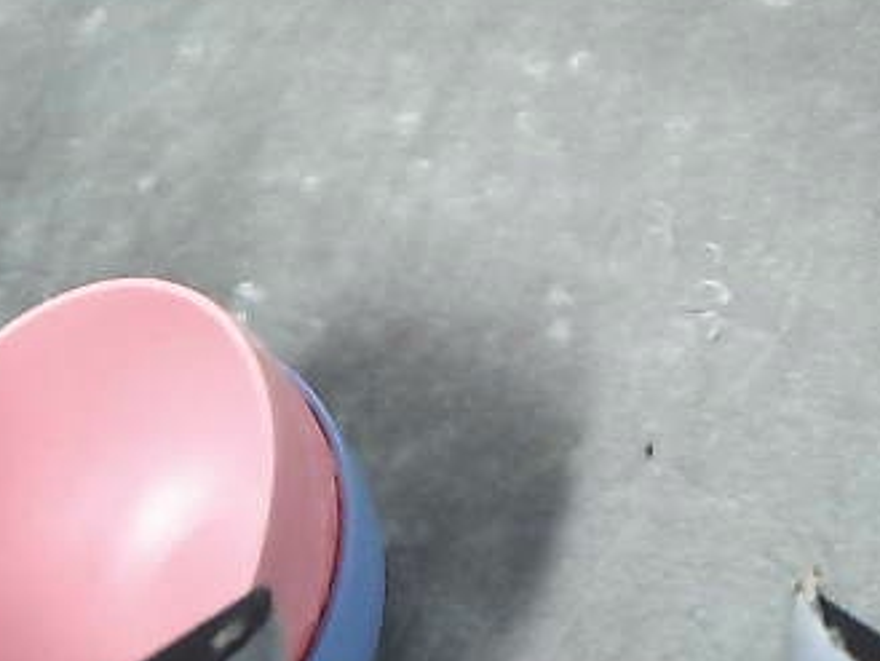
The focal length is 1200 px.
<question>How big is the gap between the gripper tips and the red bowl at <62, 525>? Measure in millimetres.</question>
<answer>269 millimetres</answer>
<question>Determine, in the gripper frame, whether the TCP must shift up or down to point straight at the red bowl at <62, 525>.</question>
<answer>down</answer>
